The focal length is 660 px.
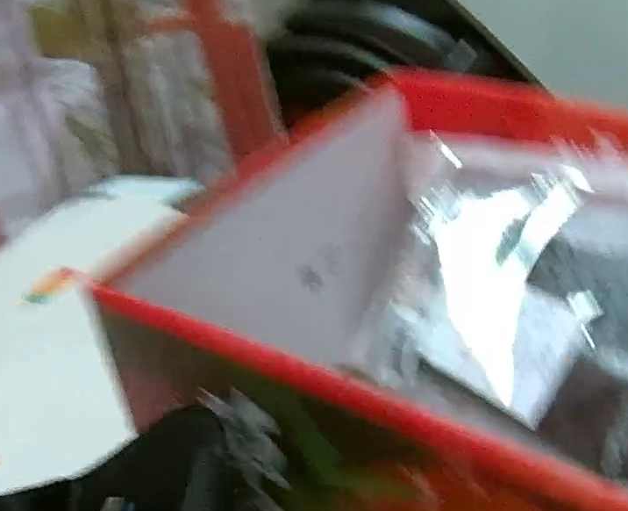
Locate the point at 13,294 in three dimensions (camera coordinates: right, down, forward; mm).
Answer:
(-215, 25, 436)

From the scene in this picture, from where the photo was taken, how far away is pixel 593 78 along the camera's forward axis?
3.104 ft

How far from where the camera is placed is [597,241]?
0.28 meters

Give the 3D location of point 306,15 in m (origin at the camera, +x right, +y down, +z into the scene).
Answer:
(0.001, -0.314, 0.821)

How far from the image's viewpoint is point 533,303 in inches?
10.81

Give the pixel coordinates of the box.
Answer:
(513, 447)

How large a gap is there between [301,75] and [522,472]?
0.80 meters

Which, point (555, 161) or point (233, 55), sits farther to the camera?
point (233, 55)

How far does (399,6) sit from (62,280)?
54.9 centimetres

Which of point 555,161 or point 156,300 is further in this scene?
point 555,161

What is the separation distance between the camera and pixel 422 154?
0.34 metres

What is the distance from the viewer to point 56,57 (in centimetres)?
51.5

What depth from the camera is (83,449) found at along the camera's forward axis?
304mm

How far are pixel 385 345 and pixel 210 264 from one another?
4.11 inches

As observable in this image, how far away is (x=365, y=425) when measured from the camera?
14.7cm

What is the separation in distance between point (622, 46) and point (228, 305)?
0.90 m

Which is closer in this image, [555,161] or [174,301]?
[174,301]

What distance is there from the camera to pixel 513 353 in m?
0.27
